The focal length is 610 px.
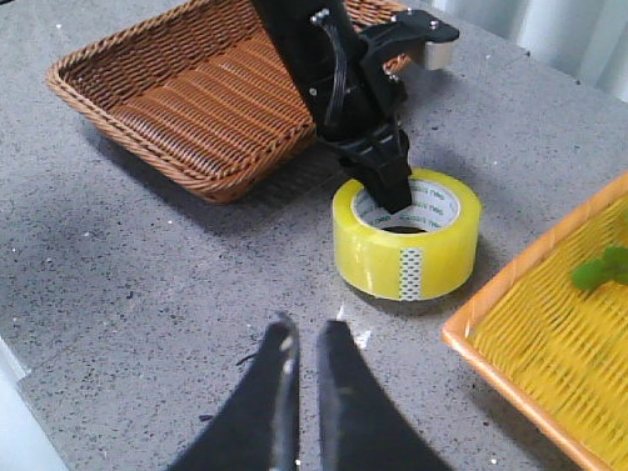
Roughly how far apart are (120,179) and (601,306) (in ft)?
1.359

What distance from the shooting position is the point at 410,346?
449 millimetres

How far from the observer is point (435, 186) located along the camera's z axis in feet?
1.552

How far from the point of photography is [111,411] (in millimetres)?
411

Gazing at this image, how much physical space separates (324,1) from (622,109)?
0.411 m

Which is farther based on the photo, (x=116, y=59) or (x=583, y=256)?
(x=116, y=59)

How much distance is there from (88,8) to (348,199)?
1.669 feet

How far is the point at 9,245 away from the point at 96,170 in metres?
0.104

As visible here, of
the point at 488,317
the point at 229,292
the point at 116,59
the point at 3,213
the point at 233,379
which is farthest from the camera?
the point at 116,59

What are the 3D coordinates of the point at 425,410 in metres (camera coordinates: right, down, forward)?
(0.074, 0.116, 0.418)

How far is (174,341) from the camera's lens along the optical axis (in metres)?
0.447

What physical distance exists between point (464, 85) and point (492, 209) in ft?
0.625

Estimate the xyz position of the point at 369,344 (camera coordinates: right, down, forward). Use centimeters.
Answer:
(4.0, 7.8, 44.9)

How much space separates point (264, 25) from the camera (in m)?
0.405

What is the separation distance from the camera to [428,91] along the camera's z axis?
2.174 feet

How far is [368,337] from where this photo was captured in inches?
17.83

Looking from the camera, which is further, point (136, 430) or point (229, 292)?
point (229, 292)

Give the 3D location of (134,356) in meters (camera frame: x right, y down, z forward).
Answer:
(-0.127, 0.085, 0.438)

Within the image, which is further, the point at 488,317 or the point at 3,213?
the point at 3,213

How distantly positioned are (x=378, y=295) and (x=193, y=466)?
1.254 ft

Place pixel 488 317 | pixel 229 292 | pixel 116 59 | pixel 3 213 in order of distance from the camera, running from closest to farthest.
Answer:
pixel 488 317, pixel 229 292, pixel 3 213, pixel 116 59

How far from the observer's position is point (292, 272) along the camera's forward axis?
490 mm

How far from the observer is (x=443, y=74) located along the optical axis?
27.01 inches
